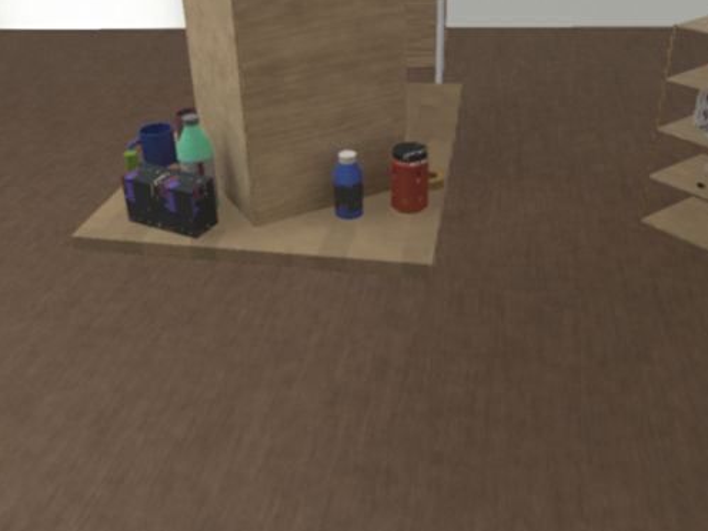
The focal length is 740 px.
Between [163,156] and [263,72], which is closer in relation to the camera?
[263,72]

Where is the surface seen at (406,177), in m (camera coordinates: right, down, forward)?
(0.091, -0.156, 1.308)

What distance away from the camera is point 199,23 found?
1284mm

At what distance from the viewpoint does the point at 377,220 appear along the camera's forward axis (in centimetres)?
133.4

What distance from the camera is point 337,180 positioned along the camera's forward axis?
130.5 centimetres

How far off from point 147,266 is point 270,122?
168.4 centimetres

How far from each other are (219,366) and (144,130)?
3.131 feet

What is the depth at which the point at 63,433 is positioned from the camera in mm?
2039

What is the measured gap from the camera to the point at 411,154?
1.288 metres

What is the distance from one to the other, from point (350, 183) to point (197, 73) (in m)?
0.375

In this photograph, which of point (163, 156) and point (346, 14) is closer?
point (346, 14)

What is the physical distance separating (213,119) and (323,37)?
11.15 inches

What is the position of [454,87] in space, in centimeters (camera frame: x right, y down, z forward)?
(26.0, -46.2, 192.6)

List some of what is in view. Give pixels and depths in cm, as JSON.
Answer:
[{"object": "jar", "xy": [410, 177], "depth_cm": 130.7}, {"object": "mug", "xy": [157, 144], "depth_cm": 149.2}, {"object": "box", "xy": [170, 200], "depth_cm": 127.3}]

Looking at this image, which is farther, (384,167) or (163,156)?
(163,156)

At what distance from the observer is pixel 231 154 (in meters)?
1.323

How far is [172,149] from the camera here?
1.518 m

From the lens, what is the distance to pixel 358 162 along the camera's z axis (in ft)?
4.483
